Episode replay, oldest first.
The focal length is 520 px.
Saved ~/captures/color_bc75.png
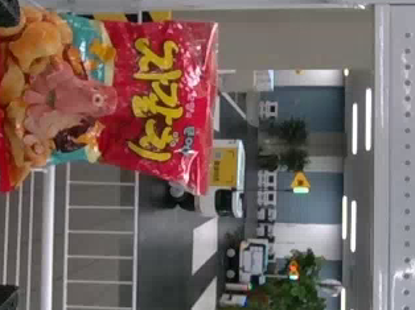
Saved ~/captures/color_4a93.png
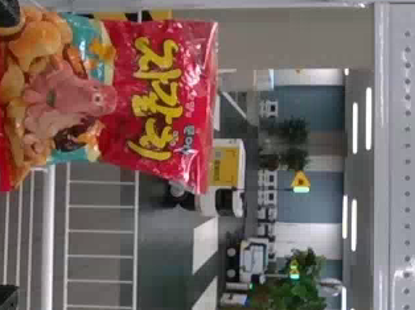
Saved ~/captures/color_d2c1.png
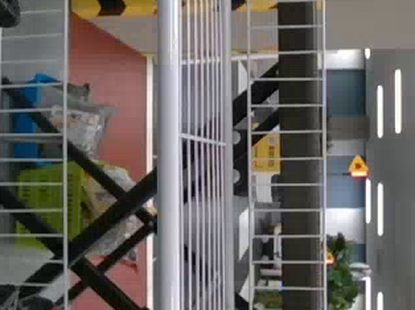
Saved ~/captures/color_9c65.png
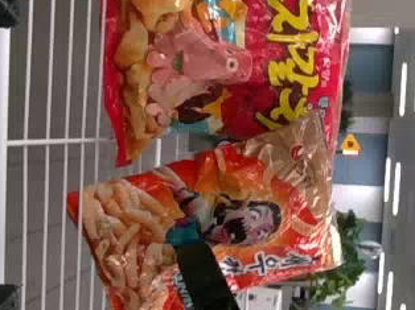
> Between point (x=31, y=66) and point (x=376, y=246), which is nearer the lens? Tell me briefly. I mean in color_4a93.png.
Point (x=31, y=66) is in front.
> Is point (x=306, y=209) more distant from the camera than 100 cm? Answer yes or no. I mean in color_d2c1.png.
No.
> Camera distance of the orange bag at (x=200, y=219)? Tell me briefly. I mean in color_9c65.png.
That's 40.6 cm.
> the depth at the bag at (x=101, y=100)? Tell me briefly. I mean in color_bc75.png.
It's 44.7 cm away.
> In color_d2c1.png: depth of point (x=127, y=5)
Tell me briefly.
161.4 cm or so.
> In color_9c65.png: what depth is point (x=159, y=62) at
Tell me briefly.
Around 38.4 cm.
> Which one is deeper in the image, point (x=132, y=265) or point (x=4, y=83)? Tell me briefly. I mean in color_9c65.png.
It would be point (x=132, y=265).
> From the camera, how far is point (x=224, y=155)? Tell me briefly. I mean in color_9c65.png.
Somewhere near 40.3 cm.
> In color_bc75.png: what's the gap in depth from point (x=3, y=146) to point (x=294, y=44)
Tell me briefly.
About 137.0 cm further away.
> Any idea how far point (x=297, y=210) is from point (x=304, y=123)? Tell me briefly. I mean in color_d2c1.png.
My estimate is 8.9 cm.
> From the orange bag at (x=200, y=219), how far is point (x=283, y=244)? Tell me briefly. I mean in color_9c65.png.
7.8 cm or so.
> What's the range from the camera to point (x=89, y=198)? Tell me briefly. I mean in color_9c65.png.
It's about 38.3 cm away.
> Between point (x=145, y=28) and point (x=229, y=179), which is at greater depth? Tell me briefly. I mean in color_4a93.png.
Looks like point (x=229, y=179).
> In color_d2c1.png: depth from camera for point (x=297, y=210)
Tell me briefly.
It's 52.5 cm away.
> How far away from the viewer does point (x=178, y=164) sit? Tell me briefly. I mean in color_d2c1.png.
About 28.1 cm.
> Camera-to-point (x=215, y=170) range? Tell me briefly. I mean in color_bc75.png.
Depth: 473.7 cm.
